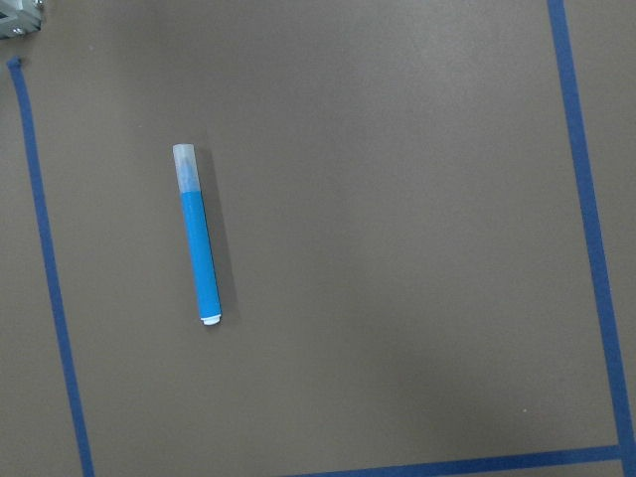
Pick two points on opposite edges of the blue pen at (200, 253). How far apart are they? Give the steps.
Physical size ~ 13.3 cm
Endpoints: (182, 144), (212, 324)
Size in the image = sqrt((212 - 182)**2 + (324 - 144)**2) = 182 px
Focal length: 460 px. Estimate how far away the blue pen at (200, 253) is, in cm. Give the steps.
Depth = focal length * physical size / size in the image = 460 * 13.3 / 182 = 33.6 cm
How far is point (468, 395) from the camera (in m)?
0.317
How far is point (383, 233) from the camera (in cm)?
32.5
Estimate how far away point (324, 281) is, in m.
0.332
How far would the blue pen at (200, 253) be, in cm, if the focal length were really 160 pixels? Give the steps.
Depth = focal length * physical size / size in the image = 160 * 13.3 / 182 = 11.7 cm
